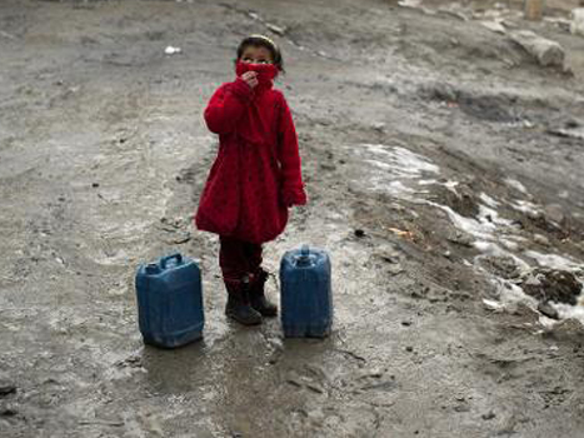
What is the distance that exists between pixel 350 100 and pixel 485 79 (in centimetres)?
311

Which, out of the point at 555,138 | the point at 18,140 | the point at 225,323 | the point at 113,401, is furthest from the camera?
the point at 555,138

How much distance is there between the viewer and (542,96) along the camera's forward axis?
436 inches

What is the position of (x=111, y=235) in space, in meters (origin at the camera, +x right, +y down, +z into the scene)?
(-1.18, 0.11, 5.13)

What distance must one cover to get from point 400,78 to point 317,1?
140 inches

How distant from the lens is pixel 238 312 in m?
3.97

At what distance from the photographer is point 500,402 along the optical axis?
3.47m

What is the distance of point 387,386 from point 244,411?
69cm

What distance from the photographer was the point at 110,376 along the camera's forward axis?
11.8 ft

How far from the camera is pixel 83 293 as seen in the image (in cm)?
438

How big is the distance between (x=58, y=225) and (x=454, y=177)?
3.45 m

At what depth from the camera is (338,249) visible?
496 cm

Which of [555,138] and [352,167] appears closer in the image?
[352,167]

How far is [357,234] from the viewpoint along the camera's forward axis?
513 cm

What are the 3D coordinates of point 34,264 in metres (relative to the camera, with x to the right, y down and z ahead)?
(-1.55, 0.27, 4.71)

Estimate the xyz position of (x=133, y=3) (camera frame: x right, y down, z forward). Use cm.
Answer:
(-256, -348, 1264)

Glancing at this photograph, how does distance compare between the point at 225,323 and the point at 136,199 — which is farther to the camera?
the point at 136,199

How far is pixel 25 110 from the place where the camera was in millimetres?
7896

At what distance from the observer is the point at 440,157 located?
7587 mm

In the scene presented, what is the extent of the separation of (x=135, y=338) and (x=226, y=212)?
86cm

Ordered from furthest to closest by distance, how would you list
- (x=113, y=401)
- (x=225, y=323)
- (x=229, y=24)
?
1. (x=229, y=24)
2. (x=225, y=323)
3. (x=113, y=401)

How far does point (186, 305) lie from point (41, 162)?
331cm

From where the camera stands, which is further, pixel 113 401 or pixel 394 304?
pixel 394 304
